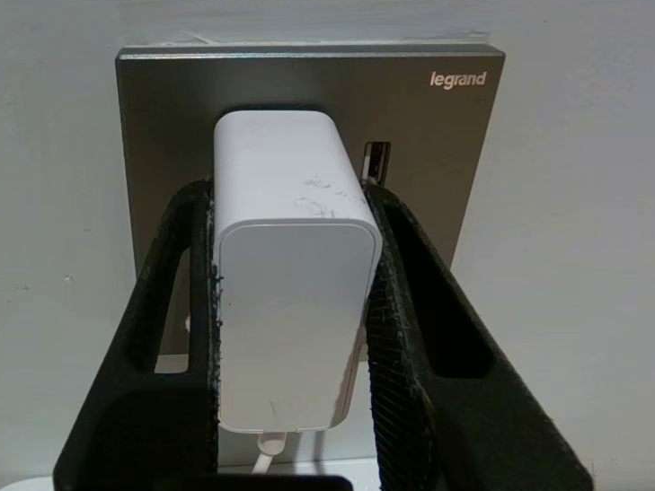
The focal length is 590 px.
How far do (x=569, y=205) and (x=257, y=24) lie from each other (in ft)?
0.341

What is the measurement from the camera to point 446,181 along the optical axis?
15.8 centimetres

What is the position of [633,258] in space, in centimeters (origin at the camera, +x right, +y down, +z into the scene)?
(9.3, 0.4, 19.5)

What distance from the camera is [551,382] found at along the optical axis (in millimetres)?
221

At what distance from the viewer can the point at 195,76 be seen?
128 millimetres

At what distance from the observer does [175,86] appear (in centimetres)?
12.8

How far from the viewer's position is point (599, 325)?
209mm

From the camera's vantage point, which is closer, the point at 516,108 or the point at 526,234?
the point at 516,108

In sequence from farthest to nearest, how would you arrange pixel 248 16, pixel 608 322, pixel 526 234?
pixel 608 322 → pixel 526 234 → pixel 248 16

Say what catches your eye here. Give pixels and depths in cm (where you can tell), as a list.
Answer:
- socket (432, 135): 14.9 cm
- adapter (294, 296)
- thin white cord (269, 445)

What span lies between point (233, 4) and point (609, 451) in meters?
0.226

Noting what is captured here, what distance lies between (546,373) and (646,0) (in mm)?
125

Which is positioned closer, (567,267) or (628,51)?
(628,51)

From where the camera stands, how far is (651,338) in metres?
0.217

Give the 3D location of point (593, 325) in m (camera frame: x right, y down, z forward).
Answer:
(0.087, 0.026, 0.208)

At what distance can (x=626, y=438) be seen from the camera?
249 mm

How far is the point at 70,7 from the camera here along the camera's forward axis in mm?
121

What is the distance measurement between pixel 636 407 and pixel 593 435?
0.019 m
